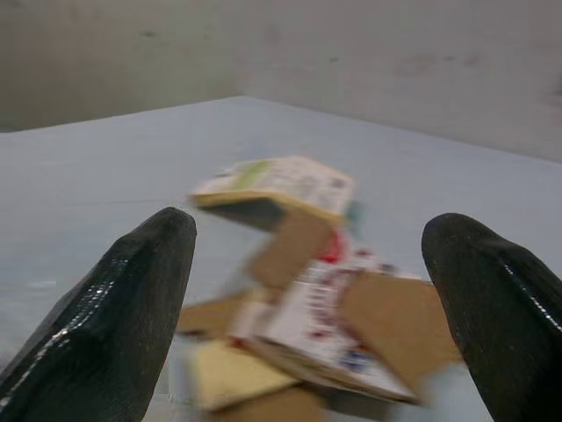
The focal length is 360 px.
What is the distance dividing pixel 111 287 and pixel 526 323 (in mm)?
73

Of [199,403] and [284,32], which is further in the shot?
[284,32]

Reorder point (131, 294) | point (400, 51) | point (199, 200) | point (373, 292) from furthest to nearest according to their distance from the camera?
point (400, 51) → point (199, 200) → point (373, 292) → point (131, 294)

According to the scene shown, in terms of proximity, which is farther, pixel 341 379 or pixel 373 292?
pixel 373 292

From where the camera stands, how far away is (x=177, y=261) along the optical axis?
8.7 cm

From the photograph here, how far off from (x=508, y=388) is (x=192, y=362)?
6.64 inches

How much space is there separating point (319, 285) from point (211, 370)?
87mm

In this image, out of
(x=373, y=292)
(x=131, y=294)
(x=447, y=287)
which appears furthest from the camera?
(x=373, y=292)

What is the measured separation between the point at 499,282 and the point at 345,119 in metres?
0.849

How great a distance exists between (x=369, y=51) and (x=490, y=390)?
911 mm

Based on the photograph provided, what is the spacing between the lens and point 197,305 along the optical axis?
0.796ft

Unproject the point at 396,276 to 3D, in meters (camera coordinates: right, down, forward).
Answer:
(0.085, 0.050, 0.264)

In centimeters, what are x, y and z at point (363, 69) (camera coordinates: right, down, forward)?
(19.9, -34.0, 87.1)

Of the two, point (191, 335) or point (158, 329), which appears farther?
point (191, 335)

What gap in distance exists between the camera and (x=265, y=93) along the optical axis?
0.920 meters

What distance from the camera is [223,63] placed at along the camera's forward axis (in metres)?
0.931

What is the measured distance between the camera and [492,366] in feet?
0.235

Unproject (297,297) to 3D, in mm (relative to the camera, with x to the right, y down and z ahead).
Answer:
(10, 57, 230)

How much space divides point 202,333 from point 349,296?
97 millimetres

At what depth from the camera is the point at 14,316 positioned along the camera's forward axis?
22.1 centimetres

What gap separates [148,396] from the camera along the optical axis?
72 mm

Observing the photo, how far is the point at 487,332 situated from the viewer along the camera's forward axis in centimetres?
7.3

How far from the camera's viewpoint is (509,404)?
0.221ft
